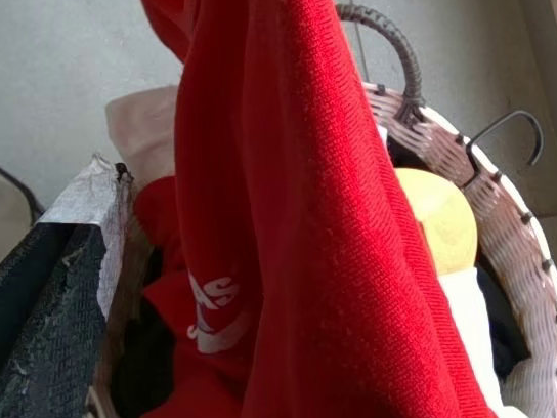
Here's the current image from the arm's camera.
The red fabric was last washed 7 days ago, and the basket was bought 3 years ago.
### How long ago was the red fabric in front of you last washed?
7 days ago

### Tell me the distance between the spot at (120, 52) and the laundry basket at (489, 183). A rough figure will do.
Approximately 58 cm

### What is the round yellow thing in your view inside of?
The woven basket

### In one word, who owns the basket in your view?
Unknown

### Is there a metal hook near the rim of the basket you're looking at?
Yes, there is.

